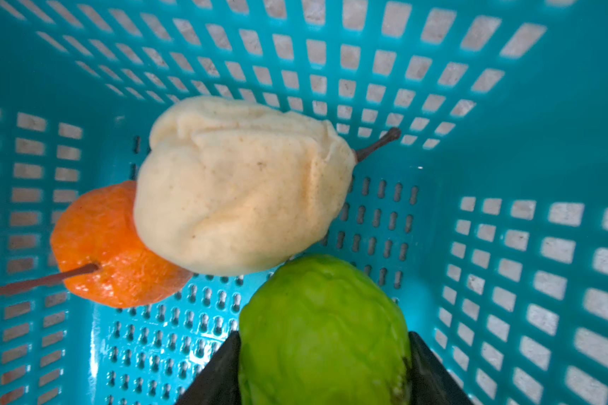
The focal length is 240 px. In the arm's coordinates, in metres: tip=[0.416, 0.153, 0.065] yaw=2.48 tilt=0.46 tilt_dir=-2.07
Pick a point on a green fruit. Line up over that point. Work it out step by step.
Green fruit: pixel (322, 323)
Spot straight below the gripper: (325, 343)
Gap right in the image ≈ 0.001 m
Gap up in the image ≈ 0.018 m
Image right, in the arm's axes = (cos(yaw), sin(yaw)) = (cos(2.48), sin(2.48)) = (-0.789, 0.614)
Image up, in the arm's axes = (-sin(yaw), cos(yaw)) = (-0.614, -0.789)
Move = gap right × image right + gap up × image up = 0.001 × (-0.789, 0.614) + 0.018 × (-0.614, -0.789) = (-0.012, -0.014) m
Target = tip + move = (0.416, 0.153) + (-0.012, -0.014) = (0.404, 0.139) m
Distance to move = √((-0.012)² + (-0.014)²) = 0.018 m
Lined up before the move (within 0.02 m)? 0.018 < 0.02, so yes
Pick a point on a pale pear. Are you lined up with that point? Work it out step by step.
Pale pear: pixel (239, 187)
Spot straight below the gripper: (325, 343)
Gap right in the image ≈ -0.026 m
Gap up in the image ≈ 0.056 m
Image right, in the arm's axes = (cos(yaw), sin(yaw)) = (cos(2.48), sin(2.48)) = (-0.789, 0.614)
Image up, in the arm's axes = (-sin(yaw), cos(yaw)) = (-0.614, -0.789)
Move = gap right × image right + gap up × image up = -0.026 × (-0.789, 0.614) + 0.056 × (-0.614, -0.789) = (-0.014, -0.060) m
Target = tip + move = (0.416, 0.153) + (-0.014, -0.060) = (0.402, 0.093) m
Distance to move = √((-0.014)² + (-0.060)²) = 0.062 m
Lined up (within 0.02 m)? 0.062 ≥ 0.02, so no
